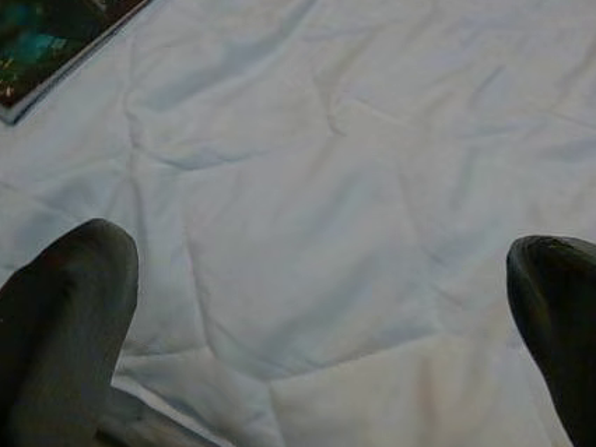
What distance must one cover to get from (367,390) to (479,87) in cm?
18.3

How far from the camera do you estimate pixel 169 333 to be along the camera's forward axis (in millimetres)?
282

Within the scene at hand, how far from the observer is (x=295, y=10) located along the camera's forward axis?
37.1cm

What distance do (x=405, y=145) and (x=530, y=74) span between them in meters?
0.096

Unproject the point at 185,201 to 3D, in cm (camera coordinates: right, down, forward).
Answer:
(-5.9, -1.1, 29.2)

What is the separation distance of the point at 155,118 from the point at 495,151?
187 mm

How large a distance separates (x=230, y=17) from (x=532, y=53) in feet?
0.628

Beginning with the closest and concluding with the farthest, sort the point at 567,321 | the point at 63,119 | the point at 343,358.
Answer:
1. the point at 567,321
2. the point at 343,358
3. the point at 63,119

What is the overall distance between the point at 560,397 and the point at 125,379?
25.1cm

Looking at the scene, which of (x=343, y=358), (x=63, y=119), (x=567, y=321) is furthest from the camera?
(x=63, y=119)

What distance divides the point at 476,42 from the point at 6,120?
0.285 meters

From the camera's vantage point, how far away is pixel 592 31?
0.356 m

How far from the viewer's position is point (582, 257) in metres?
0.086

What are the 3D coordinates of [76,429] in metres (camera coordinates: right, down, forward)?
(-0.028, 0.026, 0.073)

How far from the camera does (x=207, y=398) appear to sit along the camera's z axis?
28.2 cm

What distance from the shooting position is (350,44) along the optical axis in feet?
1.151

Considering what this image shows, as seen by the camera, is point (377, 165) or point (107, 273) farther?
point (377, 165)

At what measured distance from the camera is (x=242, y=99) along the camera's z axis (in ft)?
1.067

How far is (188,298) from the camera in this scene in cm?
27.9

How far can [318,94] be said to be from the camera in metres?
0.327

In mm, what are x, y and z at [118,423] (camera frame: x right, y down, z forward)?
(-106, 118, 336)

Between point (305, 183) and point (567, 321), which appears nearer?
point (567, 321)

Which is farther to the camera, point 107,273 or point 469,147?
point 469,147
